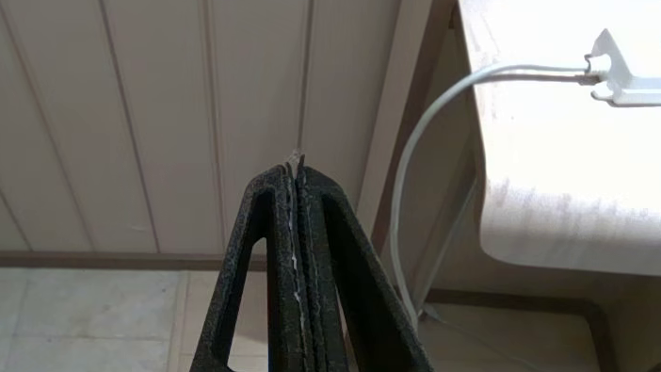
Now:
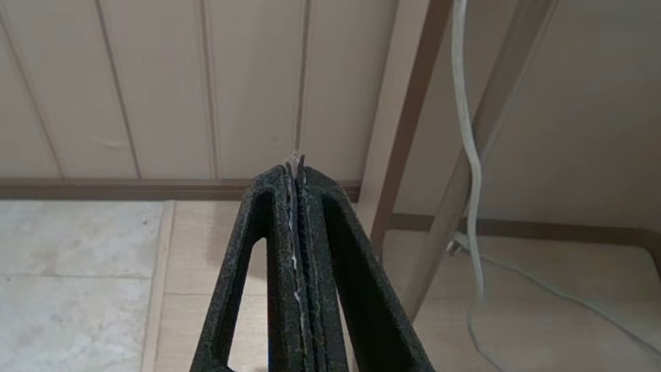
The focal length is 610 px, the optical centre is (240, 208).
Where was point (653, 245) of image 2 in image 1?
[590, 314]
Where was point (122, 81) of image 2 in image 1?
[148, 184]
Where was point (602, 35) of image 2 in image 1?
hidden
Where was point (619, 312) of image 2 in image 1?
out of view
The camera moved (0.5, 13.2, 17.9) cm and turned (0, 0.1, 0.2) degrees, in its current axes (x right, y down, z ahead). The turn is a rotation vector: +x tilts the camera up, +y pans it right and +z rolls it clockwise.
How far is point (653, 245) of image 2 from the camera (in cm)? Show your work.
Match in image 1: (590, 314)
Lens distortion: small
With the camera's turn undone = (590, 314) rotated by (0, -0.1, -0.2) degrees = (589, 313)
Shift in y = 313 - 245 = 68 px
Pixels from centre = 313 - 208 = 105 px
Depth = (focal length * move down - pixels from centre * move ahead) / shift = (610 * 13.2 - 105 * 17.9) / 68 = (8052 - 1879.5) / 68 = 6172.5 / 68 = 90.8 cm
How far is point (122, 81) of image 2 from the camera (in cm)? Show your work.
Match in image 1: (148, 184)
Lens distortion: small
With the camera's turn undone = (148, 184) rotated by (0, -0.1, -0.2) degrees = (147, 184)
Shift in y = 184 - 81 = 103 px
Pixels from centre = 184 - 208 = -24 px
Depth = (focal length * move down - pixels from centre * move ahead) / shift = (610 * 13.2 - (-24) * 17.9) / 103 = (8052 - (-429.6)) / 103 = 8481.6 / 103 = 82.3 cm
